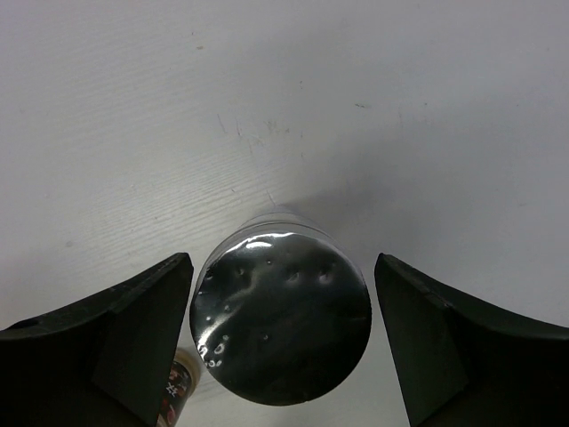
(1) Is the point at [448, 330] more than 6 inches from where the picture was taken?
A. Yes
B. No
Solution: B
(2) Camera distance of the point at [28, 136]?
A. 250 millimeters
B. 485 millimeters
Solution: A
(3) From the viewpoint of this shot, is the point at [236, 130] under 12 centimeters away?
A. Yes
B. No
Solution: B
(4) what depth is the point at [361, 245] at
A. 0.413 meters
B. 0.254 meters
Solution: B
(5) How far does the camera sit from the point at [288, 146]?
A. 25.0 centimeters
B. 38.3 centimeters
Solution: A
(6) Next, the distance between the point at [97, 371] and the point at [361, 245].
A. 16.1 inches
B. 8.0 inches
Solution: B
